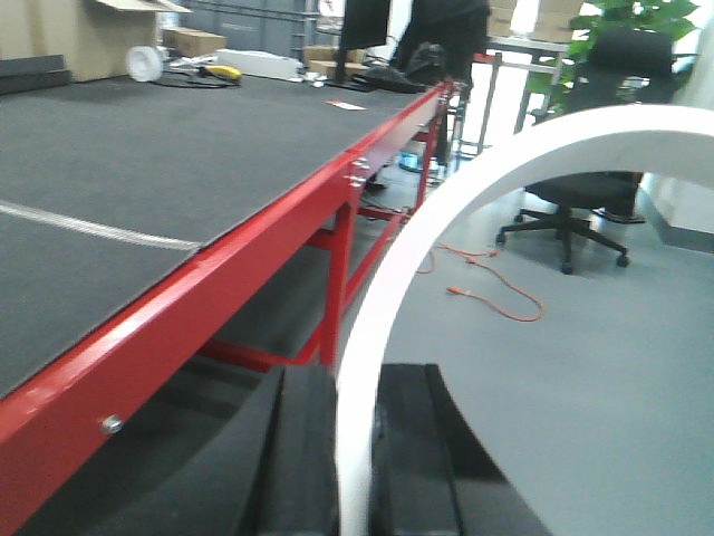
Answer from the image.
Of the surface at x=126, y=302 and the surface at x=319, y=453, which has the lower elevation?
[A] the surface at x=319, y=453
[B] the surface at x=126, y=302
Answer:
B
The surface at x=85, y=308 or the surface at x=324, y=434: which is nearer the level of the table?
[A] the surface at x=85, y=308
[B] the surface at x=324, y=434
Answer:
A
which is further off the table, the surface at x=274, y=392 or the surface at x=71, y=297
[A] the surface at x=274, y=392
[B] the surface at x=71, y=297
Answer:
A
